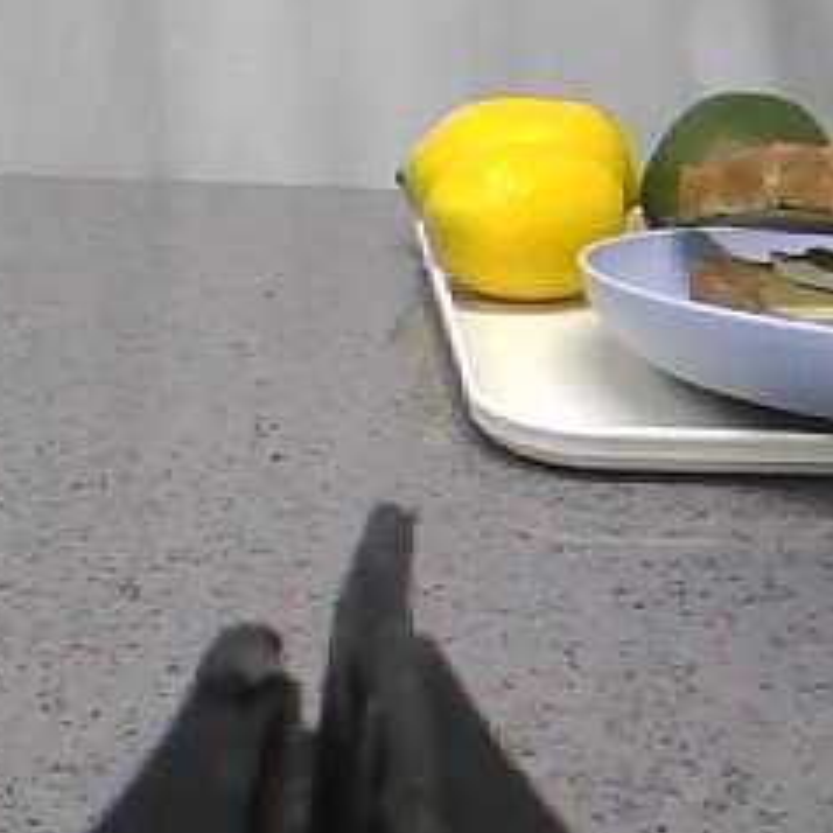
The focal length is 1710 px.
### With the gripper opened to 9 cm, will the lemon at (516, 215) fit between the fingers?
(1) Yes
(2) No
(1) Yes

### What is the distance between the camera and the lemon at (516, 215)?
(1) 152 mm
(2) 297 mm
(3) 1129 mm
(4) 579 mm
(4) 579 mm

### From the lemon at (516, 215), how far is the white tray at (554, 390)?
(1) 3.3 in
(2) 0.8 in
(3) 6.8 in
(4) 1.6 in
(1) 3.3 in

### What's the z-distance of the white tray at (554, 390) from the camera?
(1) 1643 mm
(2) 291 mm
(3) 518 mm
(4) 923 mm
(3) 518 mm

